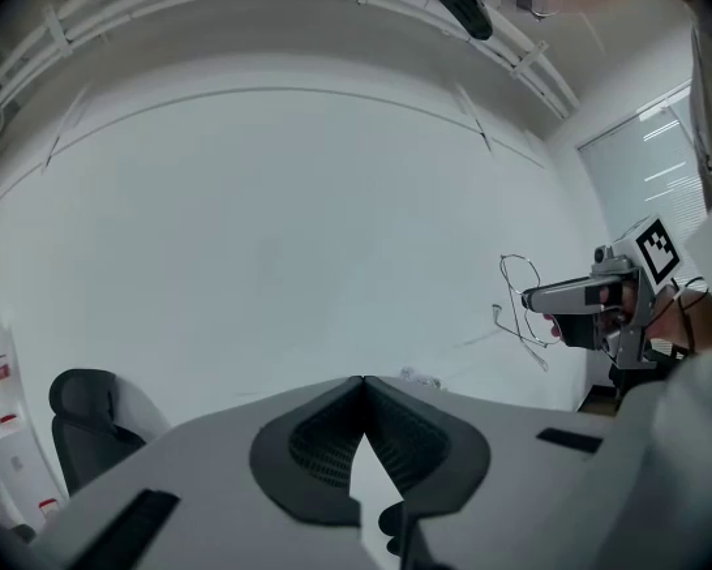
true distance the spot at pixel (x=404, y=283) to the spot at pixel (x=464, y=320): 28 centimetres
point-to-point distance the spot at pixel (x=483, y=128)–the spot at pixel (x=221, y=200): 144 centimetres
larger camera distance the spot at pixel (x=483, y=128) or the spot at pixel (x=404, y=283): the spot at pixel (x=483, y=128)
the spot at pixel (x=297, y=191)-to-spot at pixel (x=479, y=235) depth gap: 18 centimetres
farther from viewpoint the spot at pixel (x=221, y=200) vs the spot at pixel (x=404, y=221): the spot at pixel (x=404, y=221)
